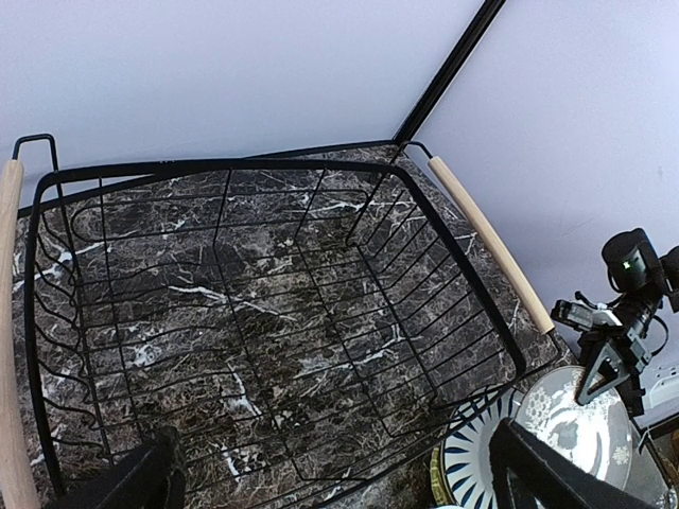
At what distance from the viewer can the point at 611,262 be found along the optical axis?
36.5cm

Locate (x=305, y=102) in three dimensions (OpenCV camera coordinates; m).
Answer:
(-0.045, -0.272, 0.607)

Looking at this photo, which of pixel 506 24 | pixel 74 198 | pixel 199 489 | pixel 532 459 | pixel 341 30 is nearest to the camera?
pixel 532 459

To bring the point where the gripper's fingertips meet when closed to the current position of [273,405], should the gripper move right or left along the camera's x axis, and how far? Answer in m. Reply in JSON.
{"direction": "left", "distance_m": 0.065}

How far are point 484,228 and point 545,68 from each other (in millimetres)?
510

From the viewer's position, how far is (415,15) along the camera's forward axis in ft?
1.850

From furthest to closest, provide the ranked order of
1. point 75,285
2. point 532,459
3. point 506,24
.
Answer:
1. point 506,24
2. point 75,285
3. point 532,459

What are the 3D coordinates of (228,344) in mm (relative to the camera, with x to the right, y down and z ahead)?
(-115, 100, 394)

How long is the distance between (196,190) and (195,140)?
0.083 metres

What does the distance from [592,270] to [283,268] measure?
26.13 inches

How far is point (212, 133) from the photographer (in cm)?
53.2

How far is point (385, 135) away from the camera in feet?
2.893

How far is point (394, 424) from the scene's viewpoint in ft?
1.353

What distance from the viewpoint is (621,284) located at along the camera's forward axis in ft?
1.208

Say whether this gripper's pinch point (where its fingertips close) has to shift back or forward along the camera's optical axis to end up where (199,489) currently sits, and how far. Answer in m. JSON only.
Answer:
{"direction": "forward", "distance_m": 0.192}

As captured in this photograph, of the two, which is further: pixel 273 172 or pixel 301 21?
pixel 273 172

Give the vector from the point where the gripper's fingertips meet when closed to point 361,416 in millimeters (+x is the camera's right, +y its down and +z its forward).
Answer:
(34, 137, 311)

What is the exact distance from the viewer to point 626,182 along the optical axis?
55.7 cm

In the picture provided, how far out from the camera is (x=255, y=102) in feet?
1.762

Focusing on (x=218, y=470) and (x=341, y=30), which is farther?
(x=341, y=30)

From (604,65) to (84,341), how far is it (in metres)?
0.956

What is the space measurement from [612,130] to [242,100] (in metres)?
0.703

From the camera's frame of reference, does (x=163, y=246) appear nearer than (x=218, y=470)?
No

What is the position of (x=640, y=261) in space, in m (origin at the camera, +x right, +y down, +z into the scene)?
(0.391, 0.007, 0.343)

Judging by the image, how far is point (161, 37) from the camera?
34.8 cm

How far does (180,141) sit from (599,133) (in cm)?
78.2

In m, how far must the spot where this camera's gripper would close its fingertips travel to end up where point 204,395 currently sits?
0.302
